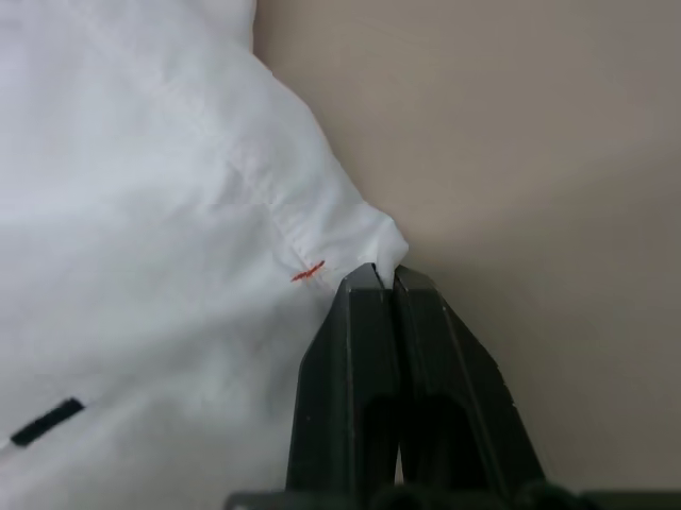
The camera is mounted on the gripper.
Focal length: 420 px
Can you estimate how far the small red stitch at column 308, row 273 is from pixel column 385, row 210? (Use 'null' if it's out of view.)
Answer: 2.8 centimetres
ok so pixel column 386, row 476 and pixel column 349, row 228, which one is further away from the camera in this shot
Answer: Pixel column 349, row 228
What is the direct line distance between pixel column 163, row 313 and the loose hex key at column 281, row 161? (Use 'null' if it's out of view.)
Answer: null
